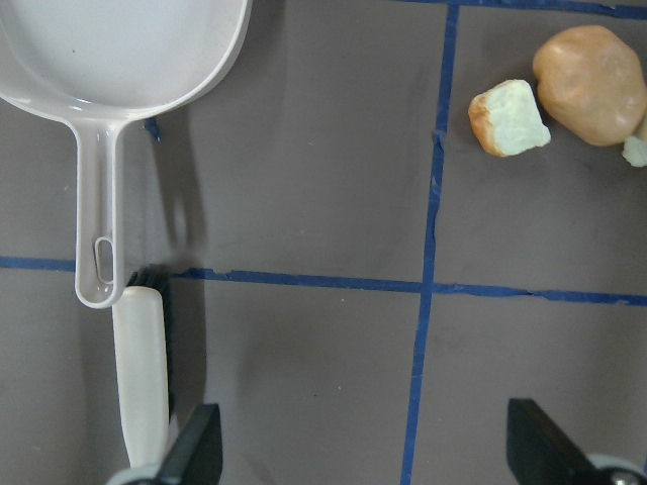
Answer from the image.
The depth of point (347,163) is 38.6 cm.
The vector from point (170,169) to point (388,405) has a length of 28.1 cm.
The Euclidean distance from point (24,353) to point (237,264) measures 20.7 cm.
Straight-line distance, point (318,120) to point (204,233): 13.4 cm.
From where the picture was taken, point (24,353) is about 41.4 cm away.
